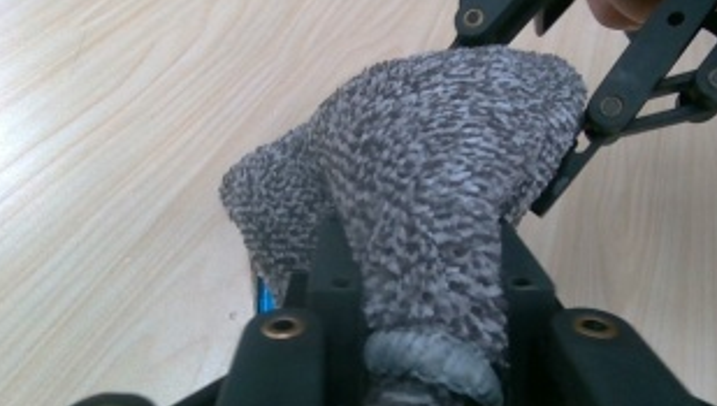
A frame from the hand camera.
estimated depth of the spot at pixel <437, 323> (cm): 7.2
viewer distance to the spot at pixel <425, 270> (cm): 7.5
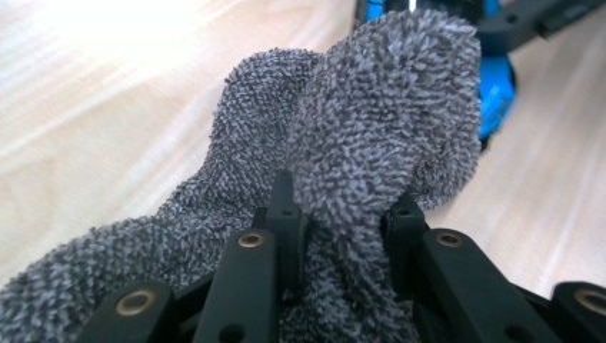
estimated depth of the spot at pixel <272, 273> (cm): 6.0
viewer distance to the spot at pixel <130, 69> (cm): 13.5
